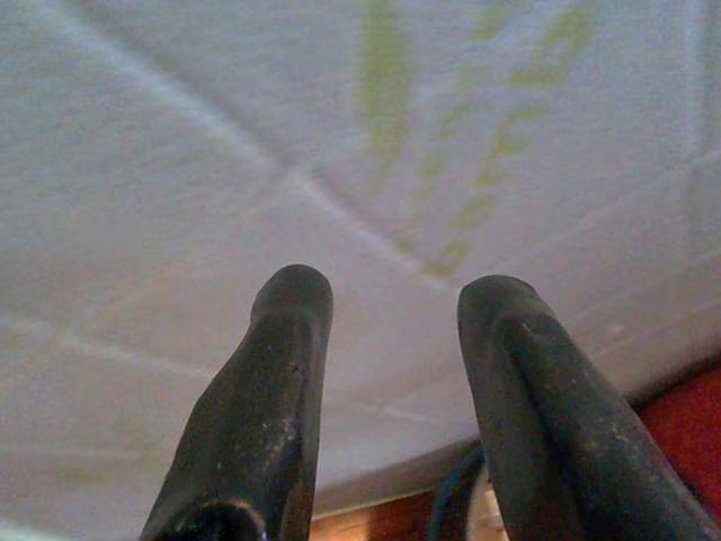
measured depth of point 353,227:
16.0 cm
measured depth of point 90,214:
12.3 cm
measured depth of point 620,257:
22.1 cm
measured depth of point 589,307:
26.1 cm
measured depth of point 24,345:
15.9 cm
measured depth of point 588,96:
14.1 cm
